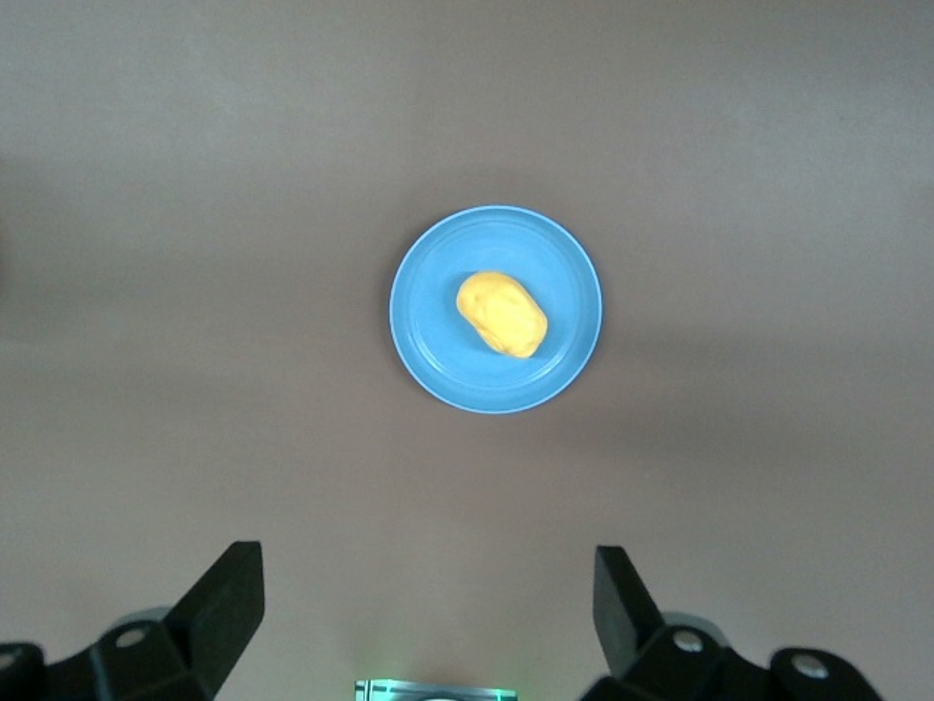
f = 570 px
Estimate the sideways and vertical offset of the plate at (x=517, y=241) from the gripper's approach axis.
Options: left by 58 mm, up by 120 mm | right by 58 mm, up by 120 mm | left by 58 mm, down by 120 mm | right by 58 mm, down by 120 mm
right by 58 mm, up by 120 mm
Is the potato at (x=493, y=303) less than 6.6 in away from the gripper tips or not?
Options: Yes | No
No
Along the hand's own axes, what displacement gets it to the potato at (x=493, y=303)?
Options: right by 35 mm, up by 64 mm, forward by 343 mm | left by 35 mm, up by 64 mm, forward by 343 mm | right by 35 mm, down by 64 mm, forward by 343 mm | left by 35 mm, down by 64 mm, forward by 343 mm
right by 35 mm, up by 64 mm, forward by 343 mm
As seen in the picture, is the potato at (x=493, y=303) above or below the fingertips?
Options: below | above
above
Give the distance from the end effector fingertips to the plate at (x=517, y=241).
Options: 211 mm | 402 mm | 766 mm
402 mm
